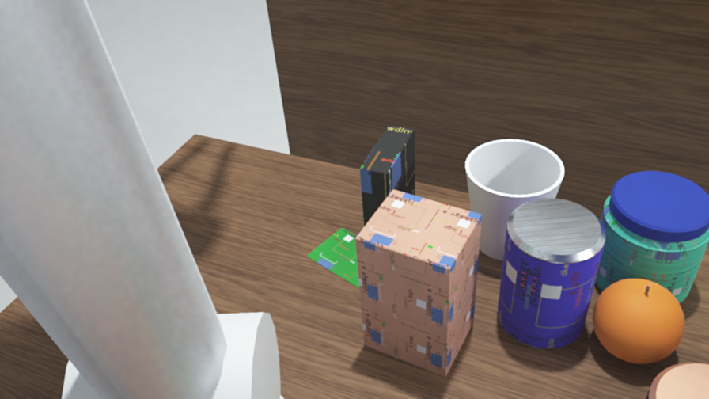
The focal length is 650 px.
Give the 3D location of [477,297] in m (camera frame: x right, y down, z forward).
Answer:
(0.113, 0.090, 0.595)

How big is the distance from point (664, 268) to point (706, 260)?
0.112 m

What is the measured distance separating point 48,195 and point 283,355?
0.363 m

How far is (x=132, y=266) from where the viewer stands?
26.8 cm

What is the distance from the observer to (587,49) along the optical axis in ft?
2.609

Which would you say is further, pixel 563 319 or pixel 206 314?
pixel 563 319

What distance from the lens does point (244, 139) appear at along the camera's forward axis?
2165 millimetres

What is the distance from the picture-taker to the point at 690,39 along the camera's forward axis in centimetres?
73.9

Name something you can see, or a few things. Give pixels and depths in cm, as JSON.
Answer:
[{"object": "box", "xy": [418, 279], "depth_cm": 47.2}, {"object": "jar", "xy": [654, 231], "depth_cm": 51.5}, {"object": "cup", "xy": [510, 177], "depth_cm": 64.5}]

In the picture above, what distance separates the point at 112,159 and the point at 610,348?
0.425 meters

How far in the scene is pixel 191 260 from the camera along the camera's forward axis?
0.318 metres

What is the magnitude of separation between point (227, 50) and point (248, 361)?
2.476 meters

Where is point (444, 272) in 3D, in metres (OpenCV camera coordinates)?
(0.063, 0.051, 0.454)

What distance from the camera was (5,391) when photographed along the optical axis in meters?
0.548

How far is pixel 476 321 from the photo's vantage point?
573 millimetres

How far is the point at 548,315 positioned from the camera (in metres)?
0.514

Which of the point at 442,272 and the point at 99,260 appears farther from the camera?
the point at 442,272

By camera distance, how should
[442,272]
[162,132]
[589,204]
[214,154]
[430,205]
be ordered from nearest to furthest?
[442,272]
[430,205]
[214,154]
[589,204]
[162,132]
